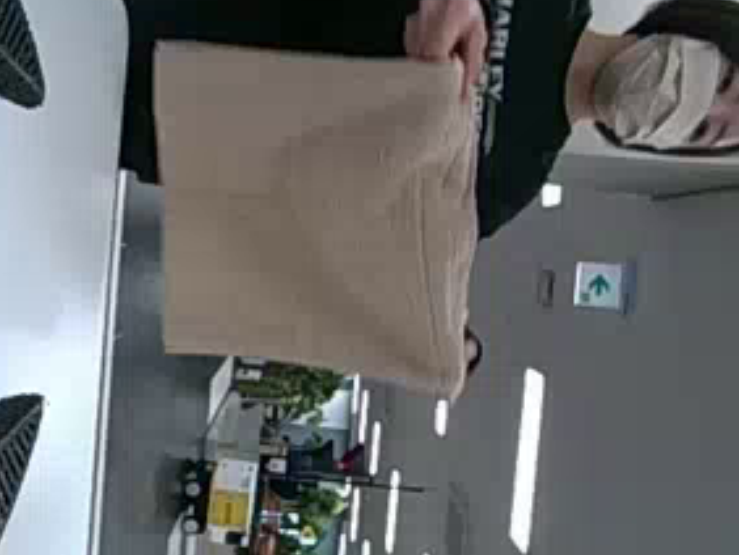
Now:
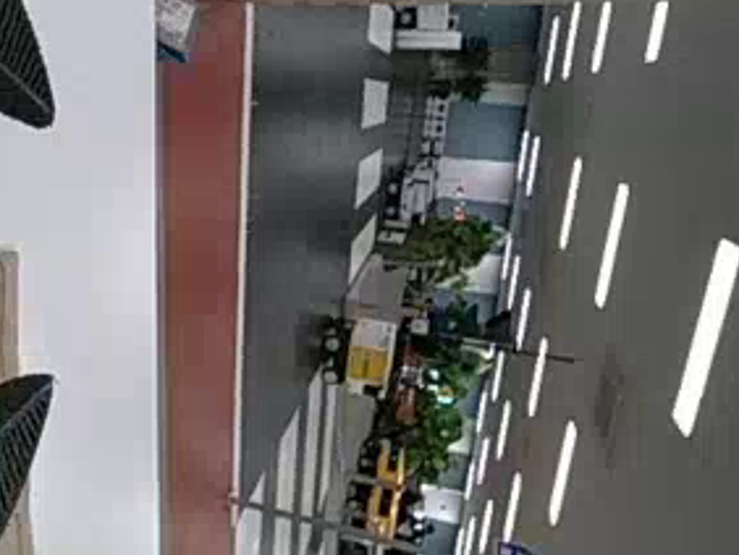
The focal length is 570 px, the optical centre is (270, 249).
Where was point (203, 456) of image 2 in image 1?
out of view
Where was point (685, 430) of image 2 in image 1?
[522, 548]
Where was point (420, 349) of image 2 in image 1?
[279, 490]
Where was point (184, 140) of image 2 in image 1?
hidden
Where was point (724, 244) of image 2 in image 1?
[530, 373]
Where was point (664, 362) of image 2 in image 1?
[498, 484]
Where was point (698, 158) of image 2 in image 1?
[503, 300]
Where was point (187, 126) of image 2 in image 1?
hidden
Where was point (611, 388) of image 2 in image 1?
[458, 515]
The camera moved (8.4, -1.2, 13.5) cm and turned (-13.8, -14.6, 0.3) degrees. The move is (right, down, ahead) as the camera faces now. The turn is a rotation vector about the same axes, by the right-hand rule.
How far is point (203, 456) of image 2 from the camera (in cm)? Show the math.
Same point in image 1: out of view, so can't triangulate
Depth ≈ 338.3 cm
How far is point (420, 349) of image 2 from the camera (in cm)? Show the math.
Same point in image 1: (279, 490)
Lens distortion: small
Without the rotation = (279, 490) rotated by (13.8, 14.6, -0.3) degrees = (424, 345)
Disparity in x = 424 - 420 = 4 px, too small to triangulate
Depth ≈ 1313.0 cm
